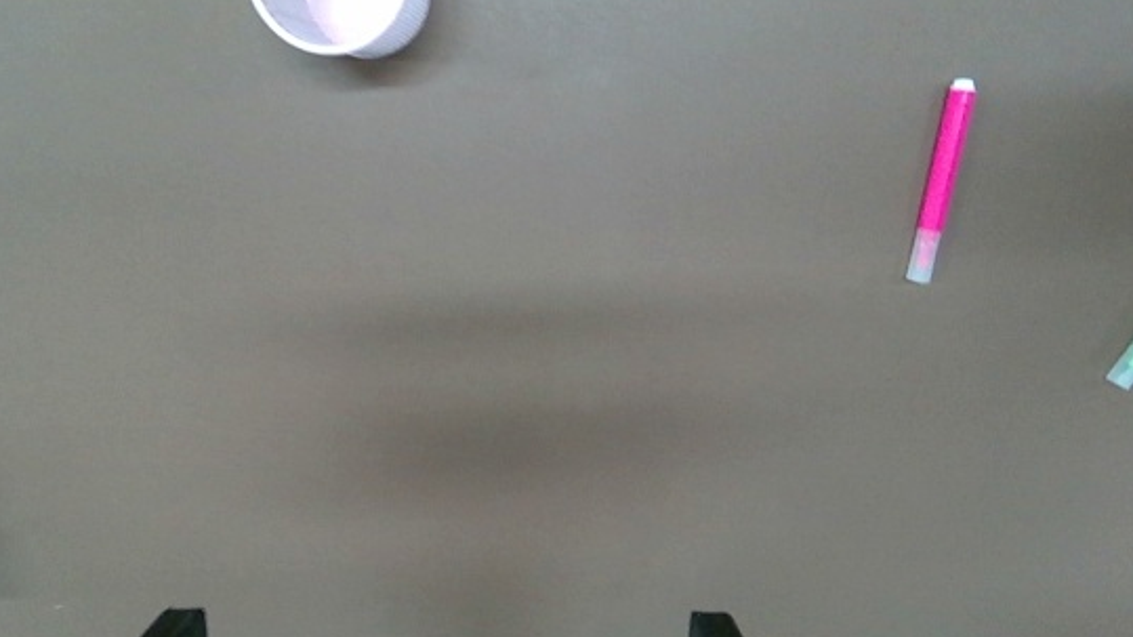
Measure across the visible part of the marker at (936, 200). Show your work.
Actual size ≈ 13.2 cm
Endpoints: (918, 283), (965, 78)
Size in pixels = √((965 − 918)² + (283 − 78)²) = 210 px
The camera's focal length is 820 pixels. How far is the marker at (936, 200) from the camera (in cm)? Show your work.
Depth = focal length × actual size ÷ size in pixels = 820 × 13.2 ÷ 210 = 51.5 cm
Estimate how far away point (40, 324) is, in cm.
59.4
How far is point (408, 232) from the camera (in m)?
0.560
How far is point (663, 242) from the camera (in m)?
0.551
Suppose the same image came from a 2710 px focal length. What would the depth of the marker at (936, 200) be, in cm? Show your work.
Depth = focal length × actual size ÷ size in pixels = 2710 × 13.2 ÷ 210 = 170.3 cm
